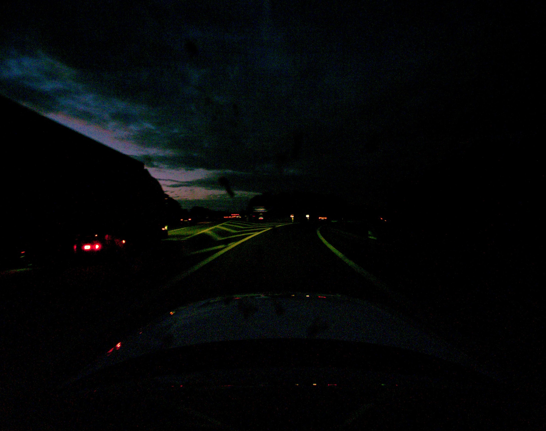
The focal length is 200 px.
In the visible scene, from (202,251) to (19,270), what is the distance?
4706mm

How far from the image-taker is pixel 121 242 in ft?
26.4

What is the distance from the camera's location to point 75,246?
5.80 m

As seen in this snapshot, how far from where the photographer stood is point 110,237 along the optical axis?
751cm

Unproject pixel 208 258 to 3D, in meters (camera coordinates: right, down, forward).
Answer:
(-2.36, 1.49, 7.00)

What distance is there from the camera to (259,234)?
577 inches

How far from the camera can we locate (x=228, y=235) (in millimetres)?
13819

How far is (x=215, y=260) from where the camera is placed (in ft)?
22.0

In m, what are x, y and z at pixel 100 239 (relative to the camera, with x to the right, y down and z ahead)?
(-6.08, 0.87, 7.04)

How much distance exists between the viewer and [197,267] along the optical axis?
5806 millimetres

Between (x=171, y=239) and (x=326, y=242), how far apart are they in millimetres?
9712

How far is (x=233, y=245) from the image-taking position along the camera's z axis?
382 inches

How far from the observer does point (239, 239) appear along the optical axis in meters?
11.7

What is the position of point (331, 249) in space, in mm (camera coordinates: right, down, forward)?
(2406, 1536, 9058)
